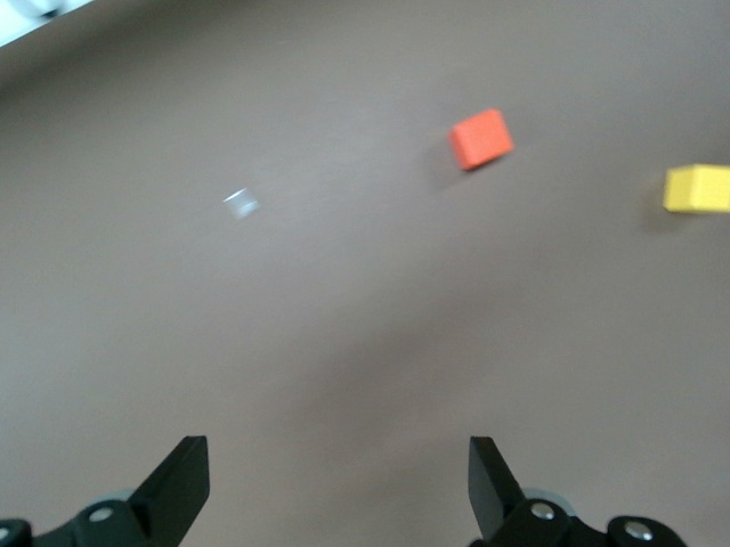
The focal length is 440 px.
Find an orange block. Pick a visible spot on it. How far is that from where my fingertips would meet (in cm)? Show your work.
Where the fingertips would meet: at (340, 445), depth ≈ 16.4 cm
Orange block: at (480, 139), depth ≈ 49.4 cm
Forward = object depth - fingertip depth = 49.4 - 16.4 = 33.0 cm
Right of the fingertips ≈ 13.6 cm
Down from the fingertips ≈ -21.8 cm
Straight-line distance = √(forward² + right² + down²) = √(33.0² + 13.6² + (-21.8)²) = 41.8 cm
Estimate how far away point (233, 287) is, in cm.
54.6
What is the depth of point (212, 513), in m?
0.58
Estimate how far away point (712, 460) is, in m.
0.60
